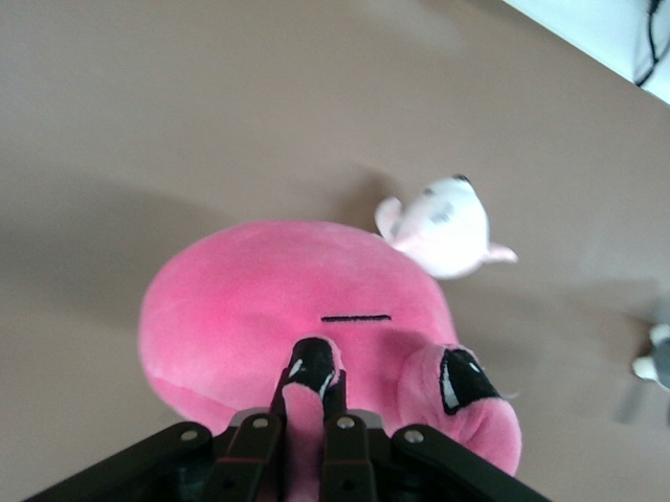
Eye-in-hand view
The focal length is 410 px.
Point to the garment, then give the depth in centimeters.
Not visible

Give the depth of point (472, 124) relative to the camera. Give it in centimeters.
58 centimetres

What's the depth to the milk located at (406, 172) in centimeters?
Not found

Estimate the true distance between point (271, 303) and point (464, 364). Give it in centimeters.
8 centimetres

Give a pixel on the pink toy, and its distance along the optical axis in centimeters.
(272, 303), 18 centimetres

